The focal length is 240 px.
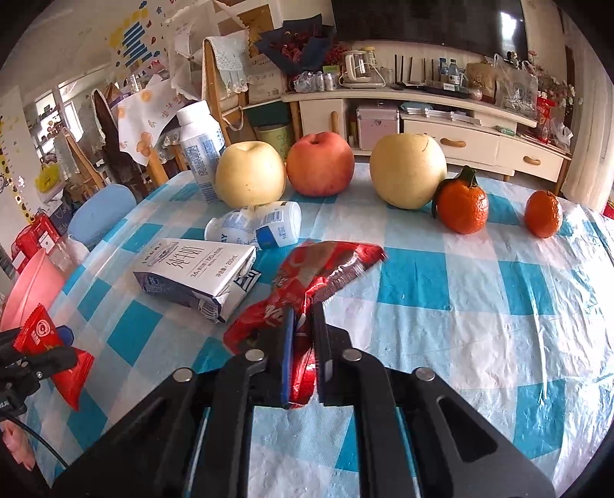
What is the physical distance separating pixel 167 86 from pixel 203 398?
1464 mm

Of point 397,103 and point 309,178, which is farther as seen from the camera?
point 397,103

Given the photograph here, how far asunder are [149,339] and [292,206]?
0.557 ft

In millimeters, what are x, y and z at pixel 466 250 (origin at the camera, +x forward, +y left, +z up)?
(171, -143, 0)

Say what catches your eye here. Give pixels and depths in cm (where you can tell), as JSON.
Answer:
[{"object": "red apple", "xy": [320, 164], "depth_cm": 22.5}, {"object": "shiny red wrapper", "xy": [326, 268]}, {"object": "pink basin", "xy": [30, 283]}, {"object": "carton", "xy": [195, 272], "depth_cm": 15.7}, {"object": "small bottle", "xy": [257, 226], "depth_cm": 19.8}, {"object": "blue stool", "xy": [101, 214]}]

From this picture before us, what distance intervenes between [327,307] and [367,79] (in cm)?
125.7

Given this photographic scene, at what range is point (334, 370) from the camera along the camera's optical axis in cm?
7.4

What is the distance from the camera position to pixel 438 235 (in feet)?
0.623

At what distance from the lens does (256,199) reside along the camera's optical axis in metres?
0.233

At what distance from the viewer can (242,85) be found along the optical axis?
1.069m

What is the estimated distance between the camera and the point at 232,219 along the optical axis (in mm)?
209

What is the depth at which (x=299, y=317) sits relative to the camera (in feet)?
0.367

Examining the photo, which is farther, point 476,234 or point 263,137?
point 263,137

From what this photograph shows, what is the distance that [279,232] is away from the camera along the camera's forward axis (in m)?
0.190

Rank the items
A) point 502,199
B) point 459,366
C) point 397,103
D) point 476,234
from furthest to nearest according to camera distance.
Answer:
point 397,103
point 502,199
point 476,234
point 459,366

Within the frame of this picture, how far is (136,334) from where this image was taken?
16.1cm

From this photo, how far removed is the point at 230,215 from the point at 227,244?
4.3cm

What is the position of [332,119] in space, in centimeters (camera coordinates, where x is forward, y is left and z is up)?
(109.7, -15.5, 68.7)
